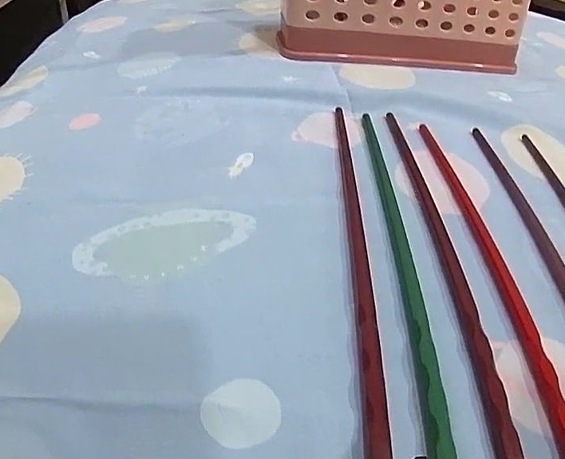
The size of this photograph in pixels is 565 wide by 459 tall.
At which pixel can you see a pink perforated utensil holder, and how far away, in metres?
(401, 1), 0.312 metres

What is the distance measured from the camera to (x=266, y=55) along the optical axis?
341 millimetres

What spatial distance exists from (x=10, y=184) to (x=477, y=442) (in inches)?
9.65

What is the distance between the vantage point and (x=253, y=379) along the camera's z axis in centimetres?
15.1

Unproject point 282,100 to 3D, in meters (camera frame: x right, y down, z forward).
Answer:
(0.000, -0.077, 0.285)

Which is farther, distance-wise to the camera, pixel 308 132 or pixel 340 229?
pixel 308 132

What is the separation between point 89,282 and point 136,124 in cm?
12.0

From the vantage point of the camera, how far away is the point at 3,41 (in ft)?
1.712

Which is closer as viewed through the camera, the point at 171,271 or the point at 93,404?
the point at 93,404

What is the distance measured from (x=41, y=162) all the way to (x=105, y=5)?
332 millimetres

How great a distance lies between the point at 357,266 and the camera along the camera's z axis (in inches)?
7.30

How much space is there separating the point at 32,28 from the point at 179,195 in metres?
0.521

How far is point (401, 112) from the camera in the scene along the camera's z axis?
0.912 feet

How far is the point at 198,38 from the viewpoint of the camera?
1.212ft

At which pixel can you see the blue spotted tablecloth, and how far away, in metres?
(118, 316), 0.168 metres

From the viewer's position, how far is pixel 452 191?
22.3cm

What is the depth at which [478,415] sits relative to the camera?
5.54 inches

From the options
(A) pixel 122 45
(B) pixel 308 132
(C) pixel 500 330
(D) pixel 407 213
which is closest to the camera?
(C) pixel 500 330

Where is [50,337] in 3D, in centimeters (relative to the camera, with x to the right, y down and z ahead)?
(-8.5, 3.6, 16.1)
